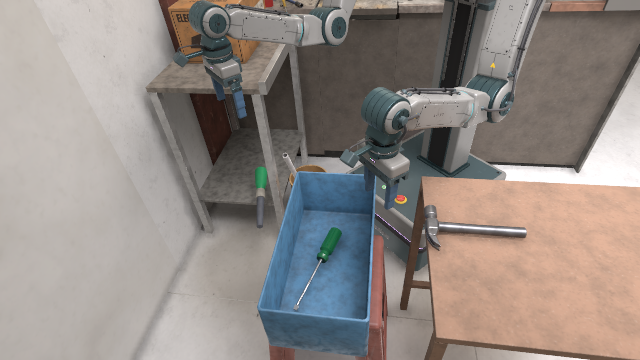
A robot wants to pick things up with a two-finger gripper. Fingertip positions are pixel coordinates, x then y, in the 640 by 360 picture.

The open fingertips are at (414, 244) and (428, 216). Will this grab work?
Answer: No

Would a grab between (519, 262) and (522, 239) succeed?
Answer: No

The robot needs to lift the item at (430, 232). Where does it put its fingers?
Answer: [[455, 242], [459, 221]]

